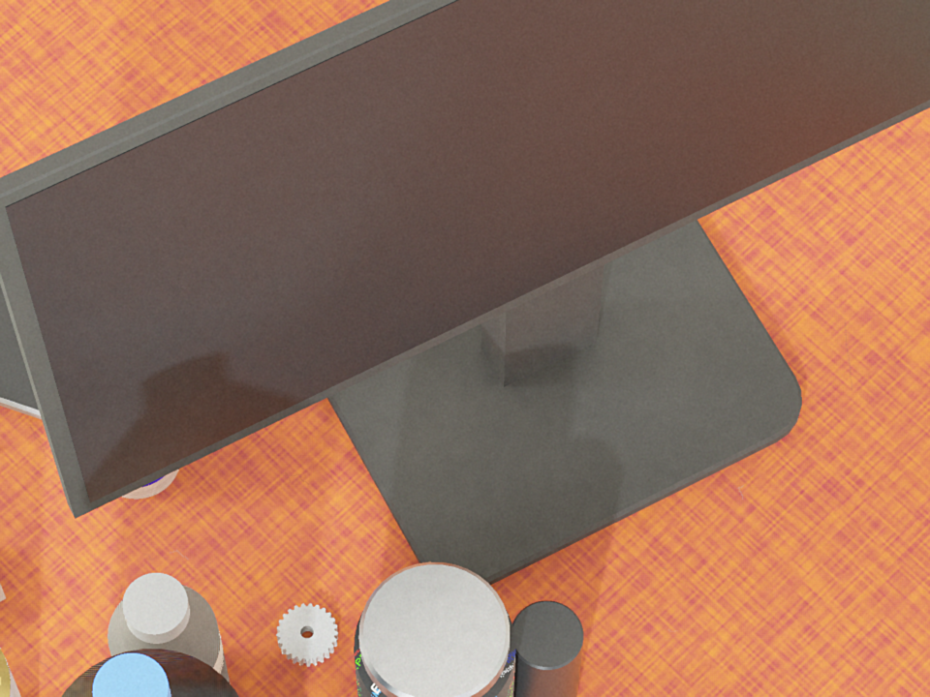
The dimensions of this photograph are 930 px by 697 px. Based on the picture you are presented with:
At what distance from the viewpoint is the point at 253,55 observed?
1.74 meters

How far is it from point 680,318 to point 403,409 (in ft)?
0.51

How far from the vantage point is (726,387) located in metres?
1.65

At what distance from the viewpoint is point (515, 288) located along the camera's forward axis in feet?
4.98

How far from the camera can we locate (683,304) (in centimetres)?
166.7

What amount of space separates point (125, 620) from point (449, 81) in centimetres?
33.3

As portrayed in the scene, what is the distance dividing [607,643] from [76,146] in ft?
1.65

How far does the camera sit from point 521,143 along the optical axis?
1.38 m

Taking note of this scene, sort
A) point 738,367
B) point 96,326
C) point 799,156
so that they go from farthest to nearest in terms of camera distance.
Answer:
point 738,367
point 799,156
point 96,326

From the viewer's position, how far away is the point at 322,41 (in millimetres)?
1226

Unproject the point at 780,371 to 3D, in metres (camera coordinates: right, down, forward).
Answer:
(0.164, 0.012, 1.651)

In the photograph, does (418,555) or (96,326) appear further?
(418,555)

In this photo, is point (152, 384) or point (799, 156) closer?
point (152, 384)

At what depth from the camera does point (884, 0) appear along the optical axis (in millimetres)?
1444

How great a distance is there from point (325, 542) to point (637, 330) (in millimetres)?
199

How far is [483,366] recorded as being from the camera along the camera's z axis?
165.2 centimetres

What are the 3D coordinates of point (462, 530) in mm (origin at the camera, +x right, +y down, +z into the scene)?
(-1, 93, 1614)
